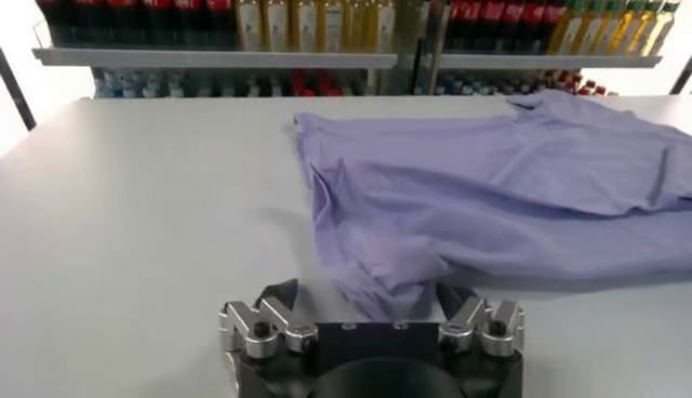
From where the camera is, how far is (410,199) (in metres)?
0.310

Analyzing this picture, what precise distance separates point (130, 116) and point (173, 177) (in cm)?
15.6

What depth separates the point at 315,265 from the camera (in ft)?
0.833

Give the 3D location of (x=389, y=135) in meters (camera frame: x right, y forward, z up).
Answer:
(0.052, 0.423, 0.082)

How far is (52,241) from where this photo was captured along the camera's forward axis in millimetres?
253

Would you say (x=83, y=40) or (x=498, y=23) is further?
(x=498, y=23)

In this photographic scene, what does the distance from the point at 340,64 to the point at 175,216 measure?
81.4cm

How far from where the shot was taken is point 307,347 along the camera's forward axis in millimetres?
164

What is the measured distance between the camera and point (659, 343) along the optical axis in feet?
0.733

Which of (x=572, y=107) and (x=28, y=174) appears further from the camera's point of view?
(x=572, y=107)

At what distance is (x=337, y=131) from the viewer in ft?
1.387

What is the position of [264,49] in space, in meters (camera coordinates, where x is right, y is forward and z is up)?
(-0.216, 0.939, 0.411)

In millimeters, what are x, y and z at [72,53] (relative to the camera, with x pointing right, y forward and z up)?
(-646, 835, 358)

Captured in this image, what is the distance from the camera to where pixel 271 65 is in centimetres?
94.9

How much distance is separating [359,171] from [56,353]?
25.6cm

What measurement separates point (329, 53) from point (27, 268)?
0.874m

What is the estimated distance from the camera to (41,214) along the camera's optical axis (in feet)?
0.901

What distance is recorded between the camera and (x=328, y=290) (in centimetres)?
23.7

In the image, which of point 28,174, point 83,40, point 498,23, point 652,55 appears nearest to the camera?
point 28,174

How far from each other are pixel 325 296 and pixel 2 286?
20.1 centimetres

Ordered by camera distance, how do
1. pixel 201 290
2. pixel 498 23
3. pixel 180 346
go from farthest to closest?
pixel 498 23
pixel 201 290
pixel 180 346

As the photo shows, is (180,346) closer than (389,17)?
Yes

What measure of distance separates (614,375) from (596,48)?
1.323 metres
